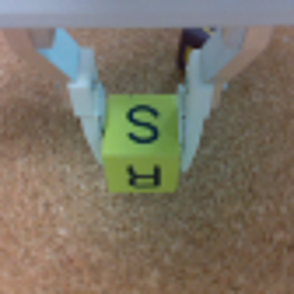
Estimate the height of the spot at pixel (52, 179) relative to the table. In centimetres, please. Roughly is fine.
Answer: It's 0 centimeters up.
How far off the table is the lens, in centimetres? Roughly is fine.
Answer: It's 20 centimeters up.
